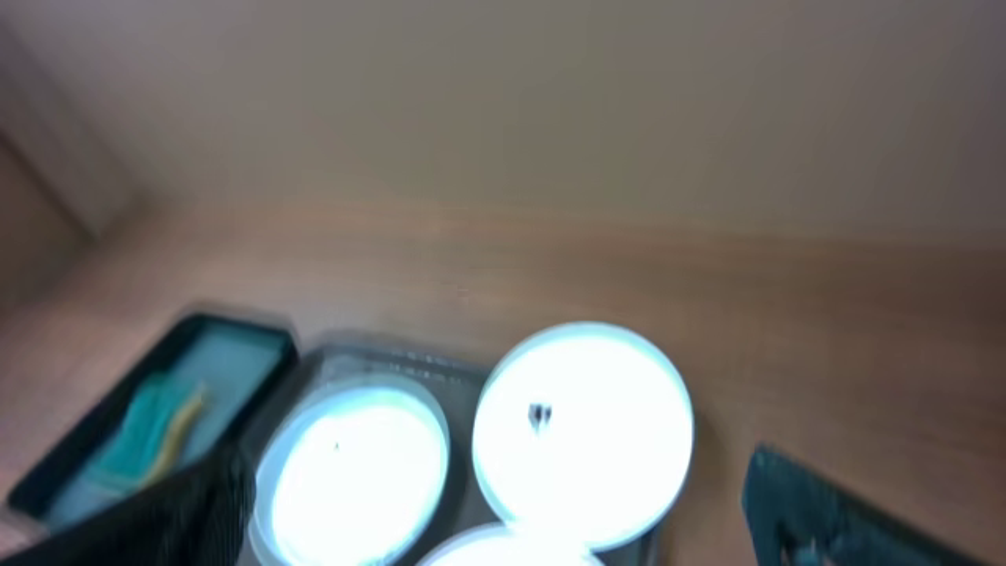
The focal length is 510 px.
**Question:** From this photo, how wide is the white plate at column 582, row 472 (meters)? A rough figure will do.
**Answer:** 0.19 m

